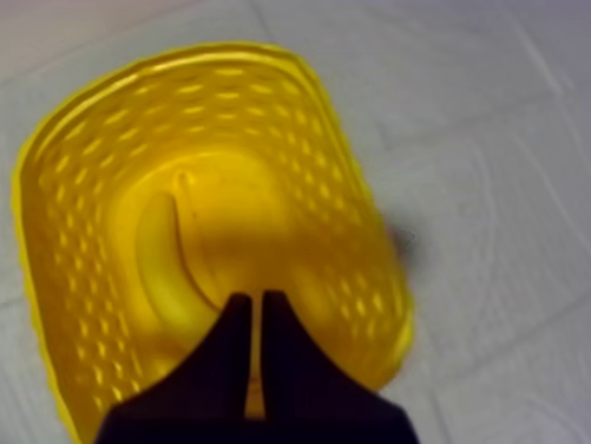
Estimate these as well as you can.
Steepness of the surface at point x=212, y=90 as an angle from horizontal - 81°
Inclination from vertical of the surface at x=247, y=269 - 89°
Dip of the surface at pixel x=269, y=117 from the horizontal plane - 75°
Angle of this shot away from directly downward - 15°
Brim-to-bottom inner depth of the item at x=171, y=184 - 0.10 m
